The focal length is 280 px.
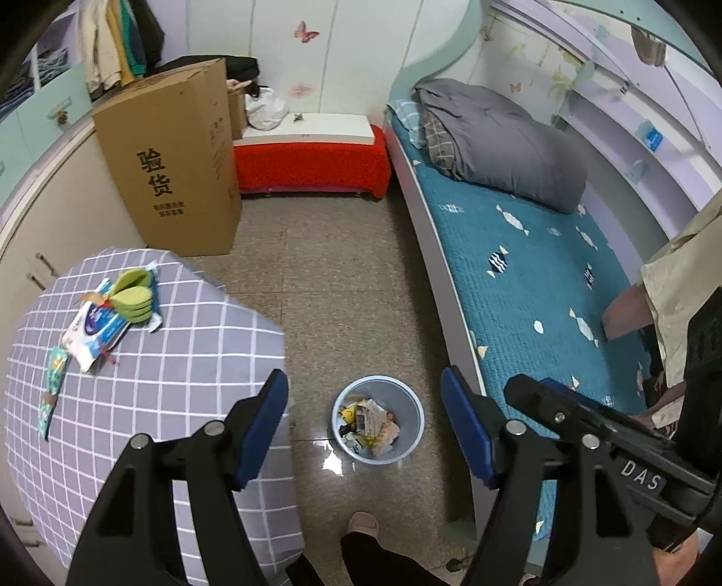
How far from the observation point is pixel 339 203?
1.43 m

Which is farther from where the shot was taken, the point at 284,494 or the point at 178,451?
the point at 284,494

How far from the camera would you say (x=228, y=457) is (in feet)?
0.21

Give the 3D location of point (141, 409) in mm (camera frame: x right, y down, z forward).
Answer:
(-249, 121, 216)

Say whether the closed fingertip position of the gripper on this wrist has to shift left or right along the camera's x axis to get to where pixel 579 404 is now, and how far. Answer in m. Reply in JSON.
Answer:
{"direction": "right", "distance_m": 0.096}

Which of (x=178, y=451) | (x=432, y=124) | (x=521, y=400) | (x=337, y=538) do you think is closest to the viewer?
(x=178, y=451)

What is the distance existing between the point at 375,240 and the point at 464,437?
1289 mm

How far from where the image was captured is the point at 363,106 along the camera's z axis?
1.26m

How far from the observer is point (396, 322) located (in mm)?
1119

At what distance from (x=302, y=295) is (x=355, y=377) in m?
0.40

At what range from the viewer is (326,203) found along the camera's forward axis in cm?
141.5

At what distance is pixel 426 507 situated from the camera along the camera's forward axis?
0.76 metres

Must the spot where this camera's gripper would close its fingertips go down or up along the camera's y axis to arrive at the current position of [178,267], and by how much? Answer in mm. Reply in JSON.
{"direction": "up", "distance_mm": 80}

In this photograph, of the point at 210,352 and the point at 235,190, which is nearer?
the point at 210,352

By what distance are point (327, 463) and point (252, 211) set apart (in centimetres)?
121.9

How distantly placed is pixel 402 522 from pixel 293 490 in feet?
2.59

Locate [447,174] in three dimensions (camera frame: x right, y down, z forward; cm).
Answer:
(33.2, -50.5, 99.0)

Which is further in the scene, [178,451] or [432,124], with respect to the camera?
[432,124]

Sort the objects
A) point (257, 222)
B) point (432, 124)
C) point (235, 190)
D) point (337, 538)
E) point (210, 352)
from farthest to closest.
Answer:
1. point (257, 222)
2. point (235, 190)
3. point (432, 124)
4. point (337, 538)
5. point (210, 352)

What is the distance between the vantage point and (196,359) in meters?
0.26

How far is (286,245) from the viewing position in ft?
4.05

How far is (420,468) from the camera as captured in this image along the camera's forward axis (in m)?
0.83

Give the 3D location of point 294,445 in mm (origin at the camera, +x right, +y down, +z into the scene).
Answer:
(-233, 482, 818)

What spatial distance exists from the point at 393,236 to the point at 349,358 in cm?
66.7

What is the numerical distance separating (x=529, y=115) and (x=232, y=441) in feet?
6.05

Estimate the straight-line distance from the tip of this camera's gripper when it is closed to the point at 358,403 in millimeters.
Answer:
774

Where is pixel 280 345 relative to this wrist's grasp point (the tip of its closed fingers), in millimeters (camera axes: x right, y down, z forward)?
(-93, 14, 165)
